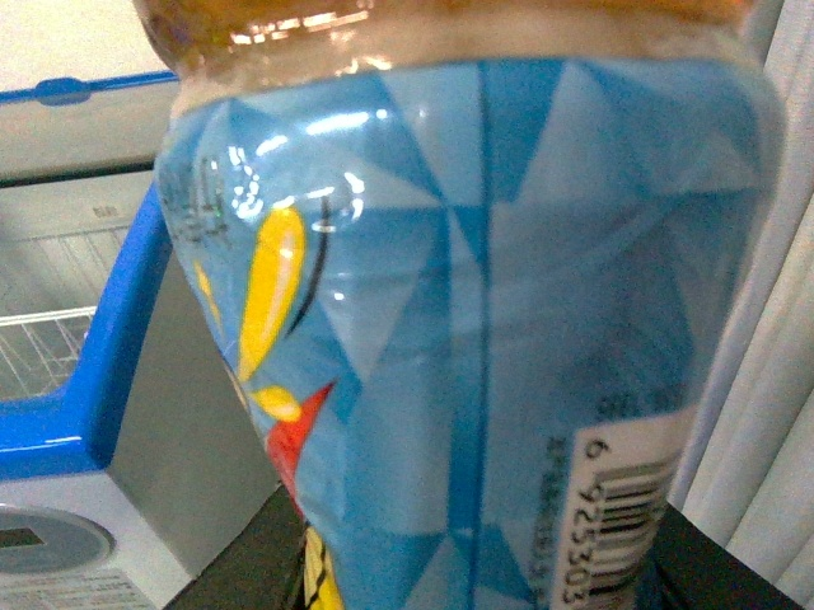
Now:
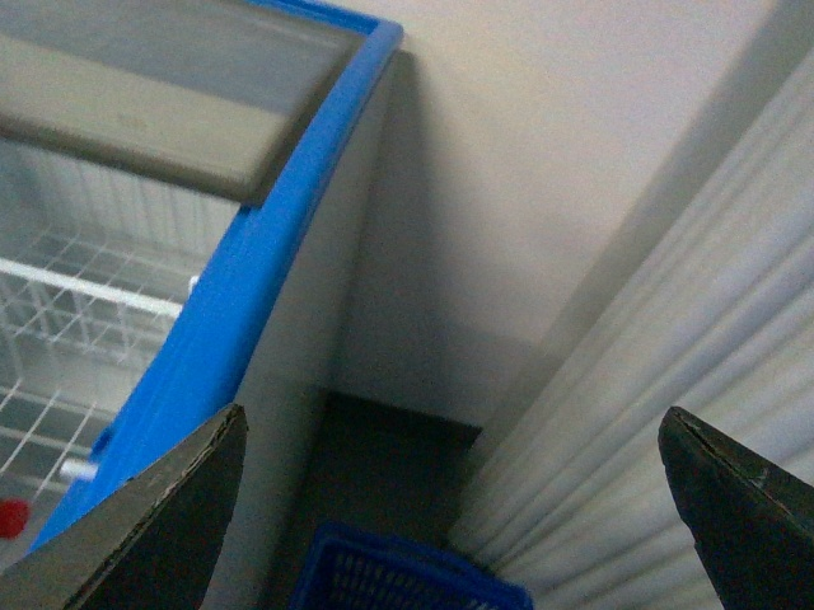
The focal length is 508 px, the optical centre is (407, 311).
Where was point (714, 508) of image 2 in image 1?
on the gripper
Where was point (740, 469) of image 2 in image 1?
on the gripper
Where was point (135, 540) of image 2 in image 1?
on the gripper
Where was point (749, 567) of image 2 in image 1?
on the gripper
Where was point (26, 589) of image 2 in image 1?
on the gripper
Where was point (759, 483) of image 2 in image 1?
on the gripper
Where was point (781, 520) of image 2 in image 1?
on the gripper
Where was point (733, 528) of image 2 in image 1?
on the gripper
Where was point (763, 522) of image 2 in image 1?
on the gripper
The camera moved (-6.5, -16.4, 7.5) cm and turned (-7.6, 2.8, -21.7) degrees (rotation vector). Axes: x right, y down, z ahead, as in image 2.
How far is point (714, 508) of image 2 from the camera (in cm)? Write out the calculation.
Same point in image 1: it moves with the camera, so can't triangulate
Estimated depth ≈ 8.4 cm
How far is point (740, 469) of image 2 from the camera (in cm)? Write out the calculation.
Same point in image 1: it moves with the camera, so can't triangulate
Estimated depth ≈ 7.9 cm
